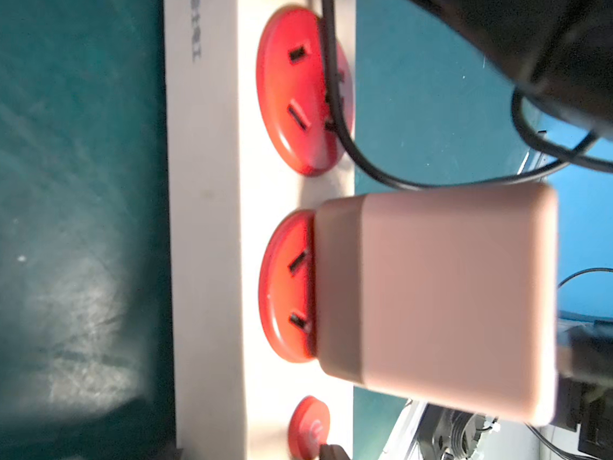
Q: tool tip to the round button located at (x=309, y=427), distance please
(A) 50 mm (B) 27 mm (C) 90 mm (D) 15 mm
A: D
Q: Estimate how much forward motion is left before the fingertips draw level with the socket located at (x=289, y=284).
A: 9 mm
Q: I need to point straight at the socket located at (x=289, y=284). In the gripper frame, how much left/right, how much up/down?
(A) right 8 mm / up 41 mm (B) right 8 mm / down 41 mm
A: A
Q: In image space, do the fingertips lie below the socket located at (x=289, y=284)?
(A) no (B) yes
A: B
